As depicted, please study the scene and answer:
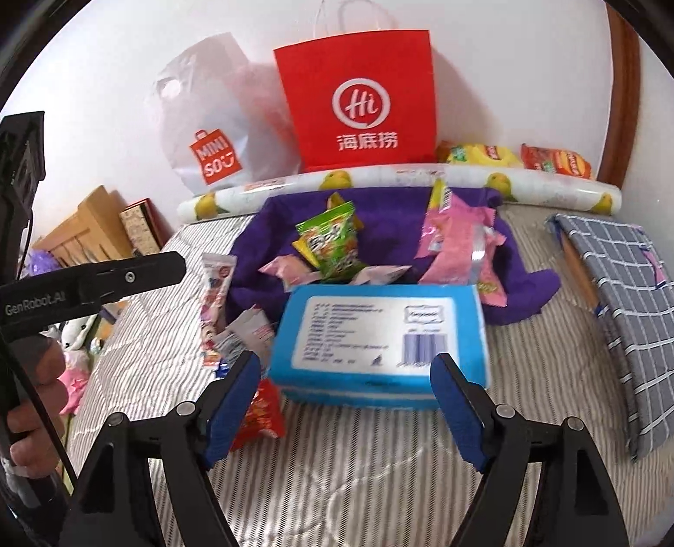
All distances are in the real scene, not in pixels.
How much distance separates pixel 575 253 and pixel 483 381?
10.07 inches

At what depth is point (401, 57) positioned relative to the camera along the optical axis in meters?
0.278

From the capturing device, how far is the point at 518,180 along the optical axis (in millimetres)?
327

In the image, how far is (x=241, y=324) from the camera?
245mm

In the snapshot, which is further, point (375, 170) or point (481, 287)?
point (375, 170)

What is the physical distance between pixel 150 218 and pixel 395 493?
90.4 centimetres

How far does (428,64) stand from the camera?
27.7 centimetres

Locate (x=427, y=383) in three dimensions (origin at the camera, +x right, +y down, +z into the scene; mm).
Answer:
(58, 71, 155)

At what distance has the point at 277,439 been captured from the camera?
192mm

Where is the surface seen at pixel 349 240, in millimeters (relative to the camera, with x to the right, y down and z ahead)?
(12, -33, 269)

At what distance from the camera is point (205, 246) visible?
0.424 meters

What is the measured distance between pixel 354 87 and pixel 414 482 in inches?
18.29

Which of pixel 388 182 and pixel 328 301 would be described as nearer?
pixel 328 301

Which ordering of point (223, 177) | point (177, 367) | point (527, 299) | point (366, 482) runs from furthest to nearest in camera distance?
point (223, 177), point (177, 367), point (527, 299), point (366, 482)

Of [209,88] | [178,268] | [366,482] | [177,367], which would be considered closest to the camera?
[178,268]

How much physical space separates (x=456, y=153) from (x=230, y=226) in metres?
0.419

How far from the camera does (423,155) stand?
38.8 cm

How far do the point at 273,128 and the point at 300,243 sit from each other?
23.1cm

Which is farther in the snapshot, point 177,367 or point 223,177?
point 223,177

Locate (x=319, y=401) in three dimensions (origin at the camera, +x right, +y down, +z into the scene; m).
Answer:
(-0.015, 0.105, 0.204)

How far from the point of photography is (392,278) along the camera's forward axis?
248 mm

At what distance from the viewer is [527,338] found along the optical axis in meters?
0.211

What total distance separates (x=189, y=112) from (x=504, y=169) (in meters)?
0.512
